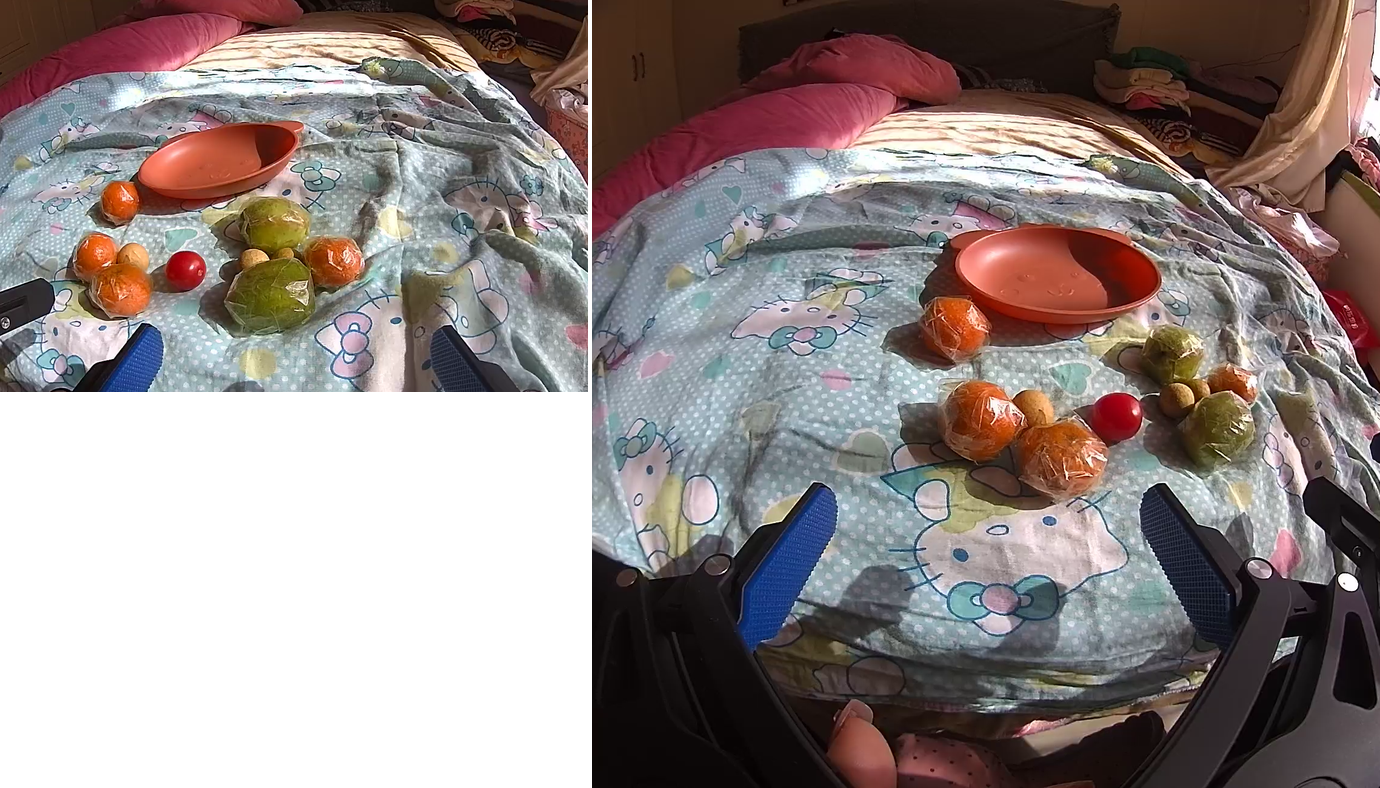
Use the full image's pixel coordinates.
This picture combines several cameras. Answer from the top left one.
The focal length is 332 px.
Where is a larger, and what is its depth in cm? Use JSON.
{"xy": [271, 293], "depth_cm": 18.3}
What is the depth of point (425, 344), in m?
0.170
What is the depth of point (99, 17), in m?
2.047
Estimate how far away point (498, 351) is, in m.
0.162
